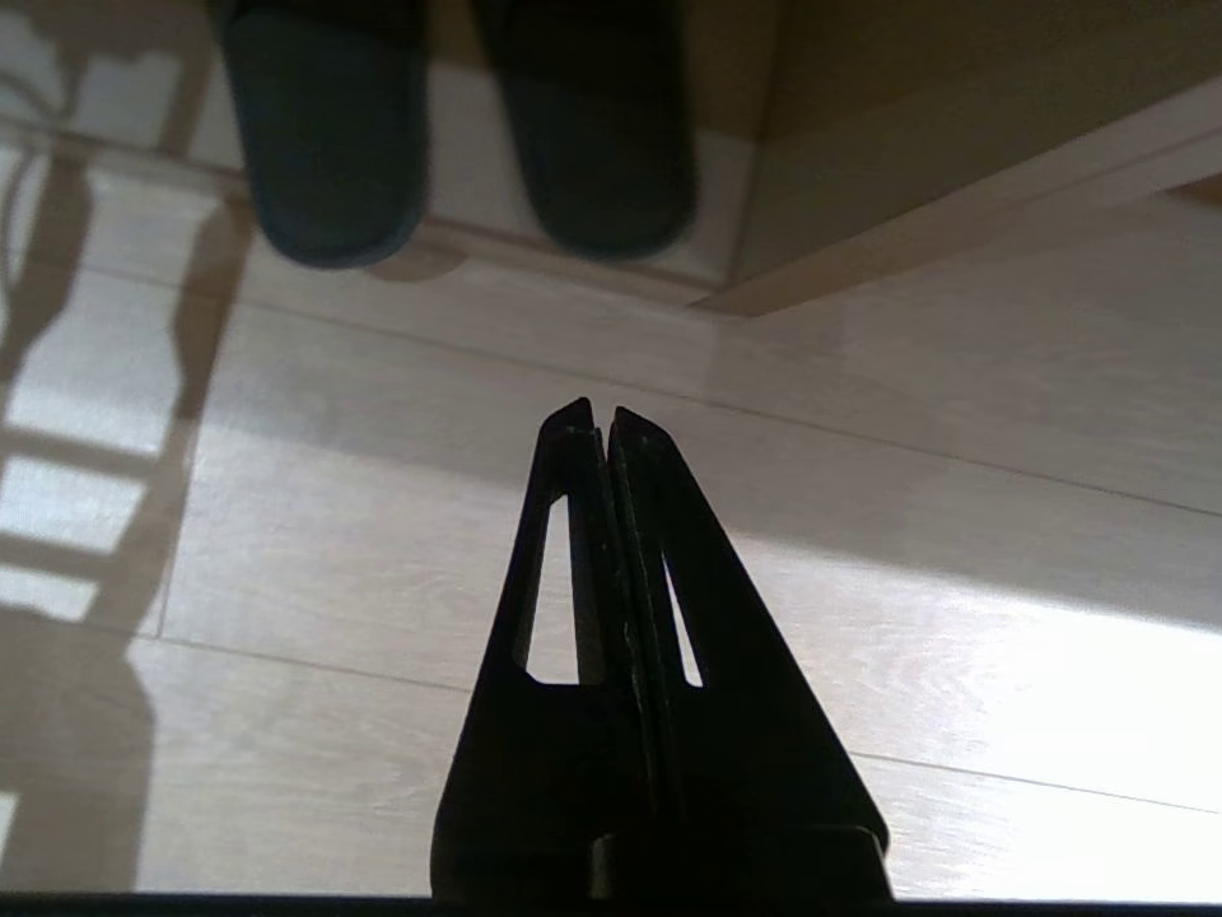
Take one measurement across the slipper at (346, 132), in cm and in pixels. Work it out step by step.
Real span ~ 8.3 cm
Edge pixels: (240, 135), (424, 131)
Span in the image = sqrt((424 - 240)**2 + (135 - 131)**2) = 184 px
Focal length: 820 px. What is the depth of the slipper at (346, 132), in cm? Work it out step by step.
Depth = focal length * real span / span in the image = 820 * 8.3 / 184 = 37.0 cm
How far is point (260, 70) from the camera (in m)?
0.371
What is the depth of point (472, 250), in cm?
44.9
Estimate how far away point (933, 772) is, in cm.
51.7
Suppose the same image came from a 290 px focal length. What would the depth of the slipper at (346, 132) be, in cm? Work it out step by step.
Depth = focal length * real span / span in the image = 290 * 8.3 / 184 = 13.1 cm
